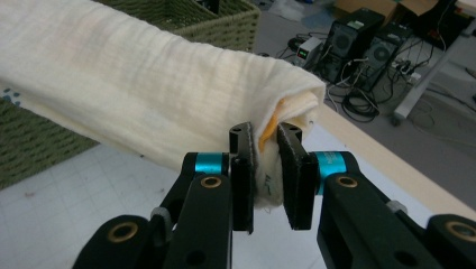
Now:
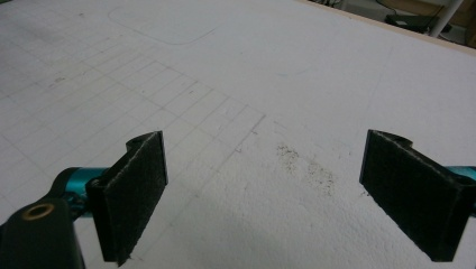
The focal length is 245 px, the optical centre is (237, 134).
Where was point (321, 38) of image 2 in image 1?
out of view
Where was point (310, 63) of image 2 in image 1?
out of view
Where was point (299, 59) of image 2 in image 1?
out of view
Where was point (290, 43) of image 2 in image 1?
out of view
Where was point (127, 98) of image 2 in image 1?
out of view
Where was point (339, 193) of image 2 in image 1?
out of view
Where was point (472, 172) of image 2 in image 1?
on the gripper
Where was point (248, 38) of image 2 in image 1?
out of view
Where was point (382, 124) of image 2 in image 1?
out of view
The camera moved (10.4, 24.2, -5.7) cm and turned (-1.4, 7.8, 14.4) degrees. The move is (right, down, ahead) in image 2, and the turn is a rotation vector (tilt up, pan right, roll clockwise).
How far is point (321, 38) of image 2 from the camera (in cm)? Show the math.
Same point in image 1: out of view, so can't triangulate
Depth ≈ 31.6 cm
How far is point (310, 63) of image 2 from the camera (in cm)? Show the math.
Same point in image 1: out of view, so can't triangulate
Depth ≈ 27.6 cm
